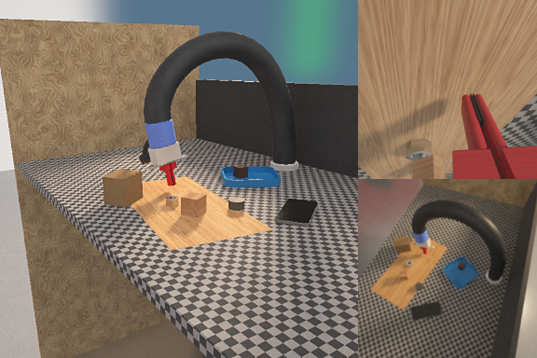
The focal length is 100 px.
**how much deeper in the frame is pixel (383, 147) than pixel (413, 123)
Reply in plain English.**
Looks like 26 mm.

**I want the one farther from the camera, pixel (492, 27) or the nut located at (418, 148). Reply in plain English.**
The more distant is the nut located at (418, 148).

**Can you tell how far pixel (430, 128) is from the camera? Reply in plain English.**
136 mm.

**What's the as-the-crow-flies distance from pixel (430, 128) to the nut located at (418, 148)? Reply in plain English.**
33 mm or so.

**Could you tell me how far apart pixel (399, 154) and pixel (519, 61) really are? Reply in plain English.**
That's roughly 214 mm.

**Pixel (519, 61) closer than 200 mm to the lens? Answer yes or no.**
yes

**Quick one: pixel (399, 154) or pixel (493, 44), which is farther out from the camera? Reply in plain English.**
That would be pixel (399, 154).

